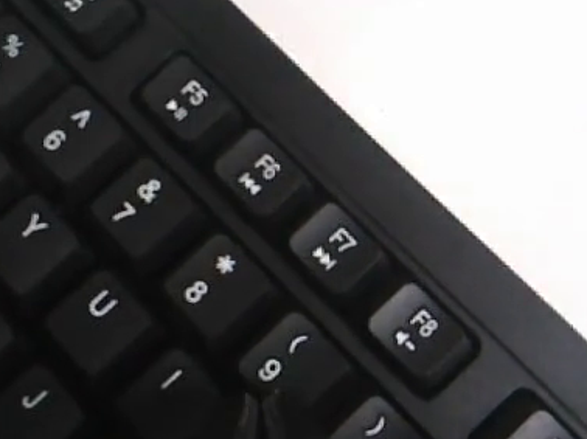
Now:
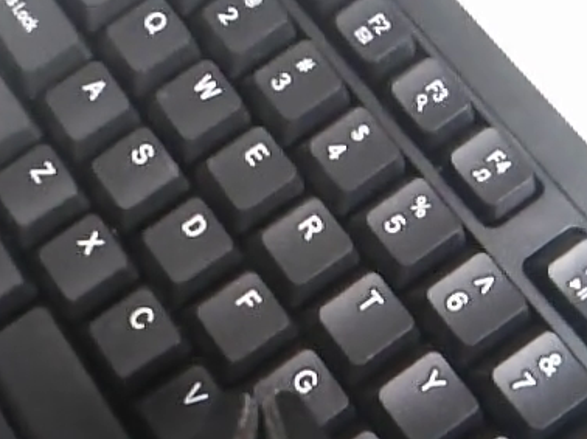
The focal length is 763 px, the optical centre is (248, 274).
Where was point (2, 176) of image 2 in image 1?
out of view
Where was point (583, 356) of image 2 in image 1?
[188, 179]
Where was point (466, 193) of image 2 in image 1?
[62, 26]
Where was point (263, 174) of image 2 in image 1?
out of view
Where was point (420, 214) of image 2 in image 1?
[13, 54]
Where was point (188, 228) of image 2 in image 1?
out of view
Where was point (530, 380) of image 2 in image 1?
[129, 210]
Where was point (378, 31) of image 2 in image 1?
out of view
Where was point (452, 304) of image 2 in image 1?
[50, 143]
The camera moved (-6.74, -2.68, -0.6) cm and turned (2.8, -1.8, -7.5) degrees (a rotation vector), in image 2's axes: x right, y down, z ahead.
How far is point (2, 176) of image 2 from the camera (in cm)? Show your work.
Match in image 1: out of view, so can't triangulate
Estimated depth ≈ 16.0 cm
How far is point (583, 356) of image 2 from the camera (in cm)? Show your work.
Match in image 1: (188, 179)
Lens distortion: small
Corrected for the turn = (188, 179) rotated by (-2.8, 1.8, 7.5) degrees = (223, 211)
Shift in x = 223 − 583 = -360 px
Pixels from centre = 223 − 248 = -25 px
Depth = (focal length × move right − pixels from centre × move ahead) / shift = (763 × (-6.74) − (-25) × (-0.6)) / (-360) = (-5142.62 − 15) / (-360) = -5157.62 / (-360) = 14.3 cm
